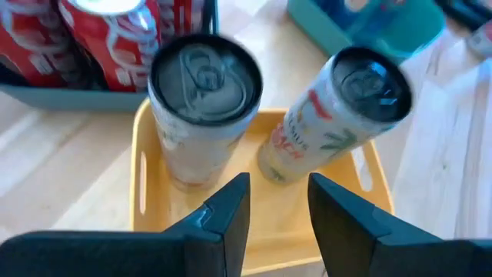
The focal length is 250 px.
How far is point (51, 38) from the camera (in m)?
0.19
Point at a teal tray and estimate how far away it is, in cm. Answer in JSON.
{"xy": [416, 28], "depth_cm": 36.4}
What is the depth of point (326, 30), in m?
0.34
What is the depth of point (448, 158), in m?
0.35
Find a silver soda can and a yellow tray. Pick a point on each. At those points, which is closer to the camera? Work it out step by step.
Silver soda can: pixel (354, 103), depth ≈ 14.1 cm
Yellow tray: pixel (282, 246), depth ≈ 25.1 cm
Depths: 14.1 < 25.1
Answer: silver soda can
